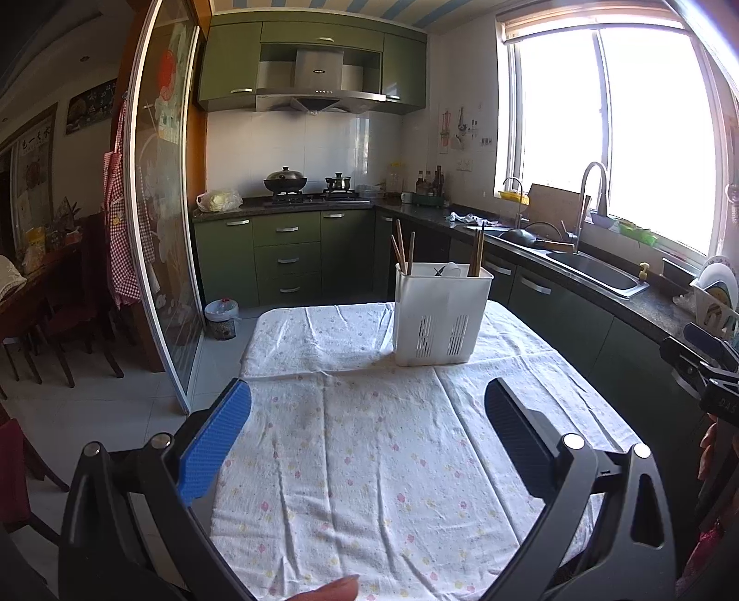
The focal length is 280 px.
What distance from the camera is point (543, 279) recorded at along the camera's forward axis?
79.1 cm

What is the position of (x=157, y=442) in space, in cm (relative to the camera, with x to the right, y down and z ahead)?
(-6.3, 4.2, 6.1)

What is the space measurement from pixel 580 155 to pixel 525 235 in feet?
2.21

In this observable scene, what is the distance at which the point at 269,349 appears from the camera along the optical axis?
0.48 meters

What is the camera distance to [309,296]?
6.992 feet

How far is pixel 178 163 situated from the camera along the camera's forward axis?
1.26 meters

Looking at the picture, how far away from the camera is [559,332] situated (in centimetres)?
74.8

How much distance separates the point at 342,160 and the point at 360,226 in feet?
2.51

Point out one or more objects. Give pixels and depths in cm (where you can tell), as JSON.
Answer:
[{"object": "glass sliding door", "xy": [162, 208]}, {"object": "flowered white cloth", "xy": [378, 462], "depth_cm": 29.3}, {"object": "white slotted utensil holder", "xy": [441, 311], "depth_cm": 41.7}]

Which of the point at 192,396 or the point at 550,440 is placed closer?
the point at 550,440

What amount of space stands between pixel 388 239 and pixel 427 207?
40.5 centimetres

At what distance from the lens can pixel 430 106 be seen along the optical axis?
1.90m

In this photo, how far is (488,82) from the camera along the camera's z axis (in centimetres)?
134.9

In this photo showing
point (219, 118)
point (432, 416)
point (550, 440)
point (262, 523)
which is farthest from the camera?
point (219, 118)

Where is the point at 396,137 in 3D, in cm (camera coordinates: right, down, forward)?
(27.6, -156.4, 235.7)

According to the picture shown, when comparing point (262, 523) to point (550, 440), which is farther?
point (262, 523)

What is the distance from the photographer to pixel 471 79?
1.46 m

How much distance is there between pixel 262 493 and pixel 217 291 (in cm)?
187.9
